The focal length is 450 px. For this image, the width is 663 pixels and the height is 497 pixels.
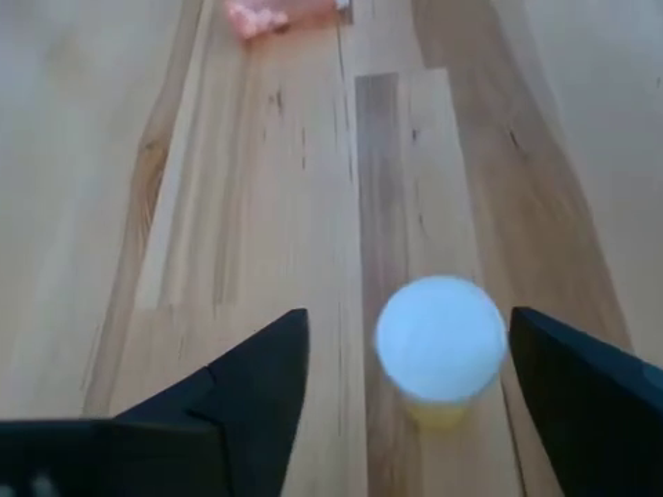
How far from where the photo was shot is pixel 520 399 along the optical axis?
0.443 ft

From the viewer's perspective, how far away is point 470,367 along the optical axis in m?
0.085

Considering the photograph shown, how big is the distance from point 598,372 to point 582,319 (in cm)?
8.5

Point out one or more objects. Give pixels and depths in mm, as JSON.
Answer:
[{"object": "white cap", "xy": [439, 344], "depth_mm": 88}]

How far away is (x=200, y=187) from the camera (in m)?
0.201

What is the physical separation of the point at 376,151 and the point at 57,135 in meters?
0.160

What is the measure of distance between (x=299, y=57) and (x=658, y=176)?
174 millimetres

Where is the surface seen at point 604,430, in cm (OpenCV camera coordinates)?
(4.3, 2.9, 6.7)

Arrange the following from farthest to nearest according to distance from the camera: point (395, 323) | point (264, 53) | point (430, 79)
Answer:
1. point (264, 53)
2. point (430, 79)
3. point (395, 323)

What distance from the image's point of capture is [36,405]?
0.543ft

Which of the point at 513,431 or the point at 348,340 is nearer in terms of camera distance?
the point at 513,431

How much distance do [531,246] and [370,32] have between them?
0.144 metres

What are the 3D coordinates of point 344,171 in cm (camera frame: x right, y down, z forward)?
(0.6, -3.3, 19.1)

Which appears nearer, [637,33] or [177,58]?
[637,33]

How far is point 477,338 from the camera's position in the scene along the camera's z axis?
8.7 centimetres

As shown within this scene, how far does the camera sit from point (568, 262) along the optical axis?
153 millimetres

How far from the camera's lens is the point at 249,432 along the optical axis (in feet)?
0.226

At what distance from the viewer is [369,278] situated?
6.49 inches
